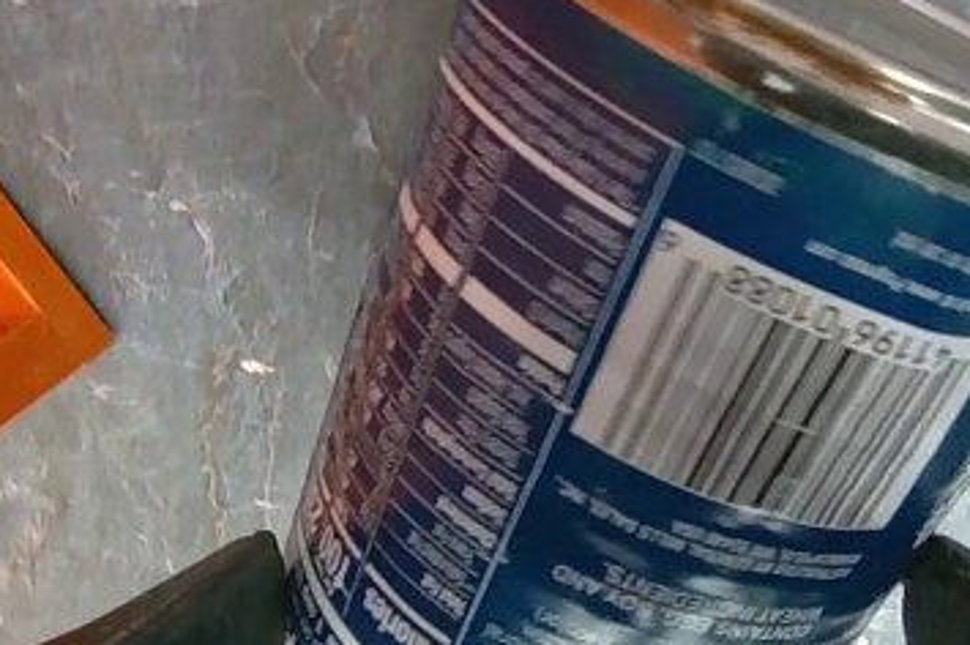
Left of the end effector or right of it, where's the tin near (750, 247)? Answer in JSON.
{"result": "right"}
